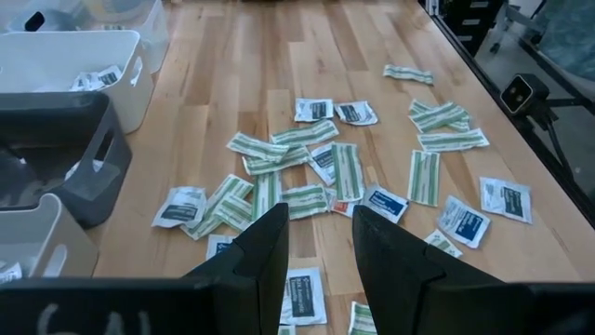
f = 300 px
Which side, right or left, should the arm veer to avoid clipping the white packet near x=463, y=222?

Left.

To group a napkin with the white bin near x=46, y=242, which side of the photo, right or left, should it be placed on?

Left.

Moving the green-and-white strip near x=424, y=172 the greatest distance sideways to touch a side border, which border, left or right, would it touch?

Left.

